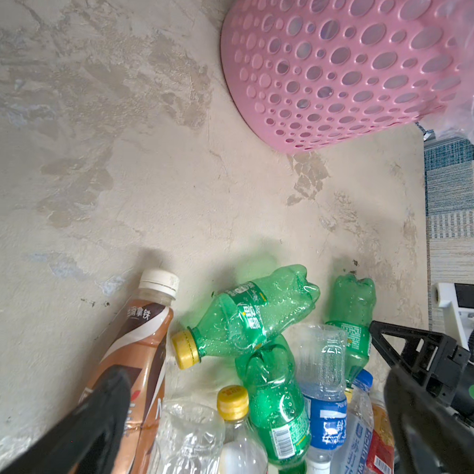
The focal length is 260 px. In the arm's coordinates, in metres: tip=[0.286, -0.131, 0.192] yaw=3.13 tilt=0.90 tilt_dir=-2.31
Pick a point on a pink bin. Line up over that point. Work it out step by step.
Pink bin: at (336, 70)
Spot straight below the gripper: (138, 329)
Offset right in the image ~ 0.122 m
Offset up in the image ~ 0.198 m
Image right, in the arm's axes = (cos(yaw), sin(yaw)) = (cos(3.13), sin(3.13)) = (-1.000, 0.012)
Image up, in the arm's axes = (-sin(yaw), cos(yaw)) = (-0.012, -1.000)
Move = offset right * image right + offset up * image up = 0.122 * (-1.000, 0.012) + 0.198 * (-0.012, -1.000) = (-0.124, -0.197) m
Goal = tip + move = (0.286, -0.131) + (-0.124, -0.197) = (0.162, -0.328) m
Distance to move = sqrt((-0.124)**2 + (-0.197)**2) = 0.233 m
Lined up before moving (within 0.02 m)? 0.233 >= 0.02, so no
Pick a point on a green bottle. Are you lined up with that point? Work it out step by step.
Green bottle: at (354, 298)
Spot straight below the gripper: (138, 329)
Offset right in the image ~ 0.299 m
Offset up in the image ~ 0.003 m
Image right, in the arm's axes = (cos(yaw), sin(yaw)) = (cos(3.13), sin(3.13)) = (-1.000, 0.012)
Image up, in the arm's axes = (-sin(yaw), cos(yaw)) = (-0.012, -1.000)
Move = offset right * image right + offset up * image up = 0.299 * (-1.000, 0.012) + 0.003 * (-0.012, -1.000) = (-0.299, 0.001) m
Goal = tip + move = (0.286, -0.131) + (-0.299, 0.001) = (-0.013, -0.130) m
Distance to move = sqrt((-0.299)**2 + 0.001**2) = 0.299 m
Lined up (within 0.02 m)? 0.299 >= 0.02, so no
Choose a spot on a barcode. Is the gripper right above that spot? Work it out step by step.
Barcode: at (281, 433)
Spot straight below the gripper: (138, 329)
Offset right in the image ~ 0.136 m
Offset up in the image ~ -0.106 m
Image right, in the arm's axes = (cos(yaw), sin(yaw)) = (cos(3.13), sin(3.13)) = (-1.000, 0.012)
Image up, in the arm's axes = (-sin(yaw), cos(yaw)) = (-0.012, -1.000)
Move = offset right * image right + offset up * image up = 0.136 * (-1.000, 0.012) + (-0.106) * (-0.012, -1.000) = (-0.135, 0.108) m
Goal = tip + move = (0.286, -0.131) + (-0.135, 0.108) = (0.151, -0.023) m
Distance to move = sqrt((-0.135)**2 + 0.108**2) = 0.173 m
Lined up (within 0.02 m)? 0.173 >= 0.02, so no
